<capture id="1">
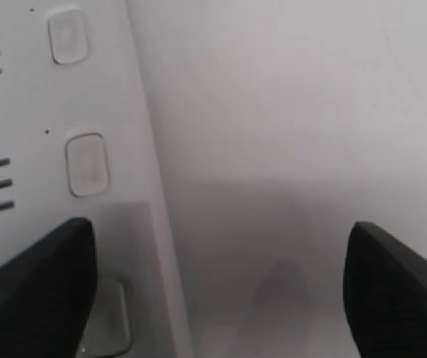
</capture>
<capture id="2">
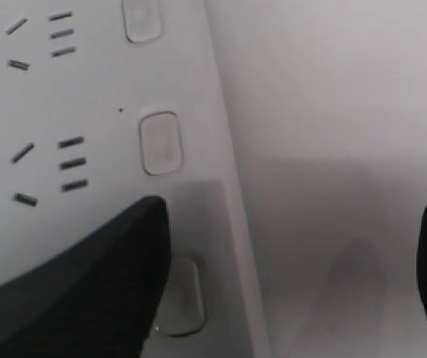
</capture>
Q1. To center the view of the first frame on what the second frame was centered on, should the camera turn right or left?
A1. left

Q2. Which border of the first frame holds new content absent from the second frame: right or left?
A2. right

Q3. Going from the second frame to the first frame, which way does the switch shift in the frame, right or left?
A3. left

